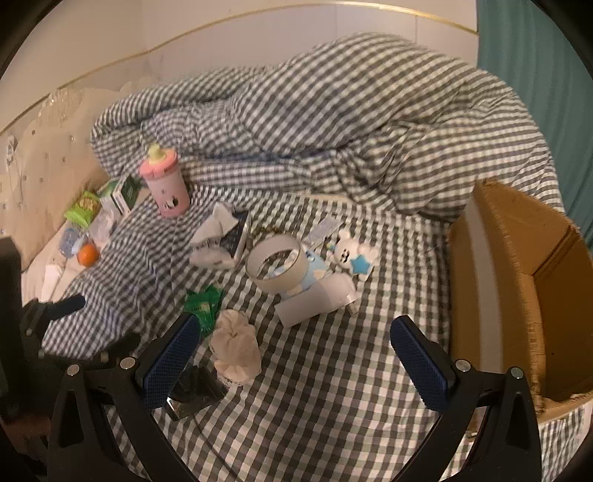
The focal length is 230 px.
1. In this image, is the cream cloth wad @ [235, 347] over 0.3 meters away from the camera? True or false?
False
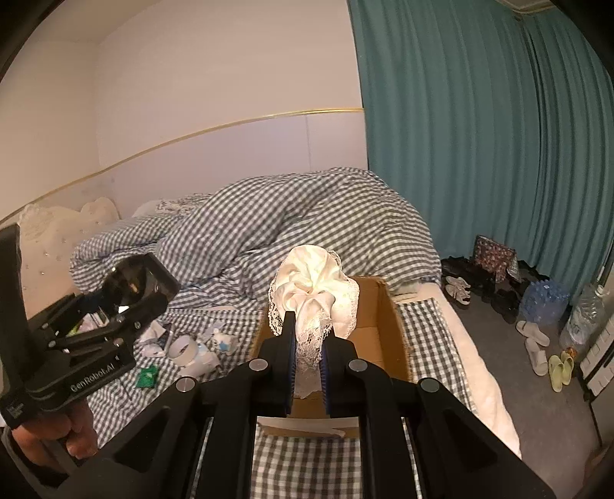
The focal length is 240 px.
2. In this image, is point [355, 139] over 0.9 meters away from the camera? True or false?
True
